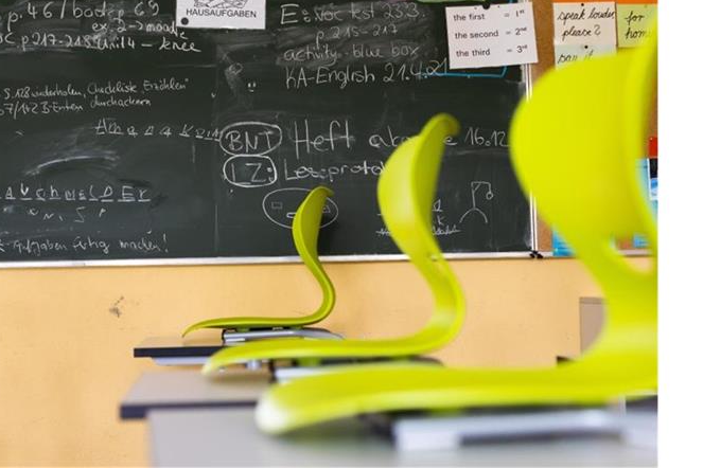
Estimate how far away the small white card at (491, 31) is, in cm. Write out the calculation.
Edge pixels: (446, 35), (536, 36)
Physical size ≈ 38.5 cm
Apparent size = √((536 - 446)² + (36 - 35)²) = 90 px
Focal length ≈ 1030 px
Depth = focal length × physical size / apparent size = 1030 × 38.5 / 90 = 440.6 cm
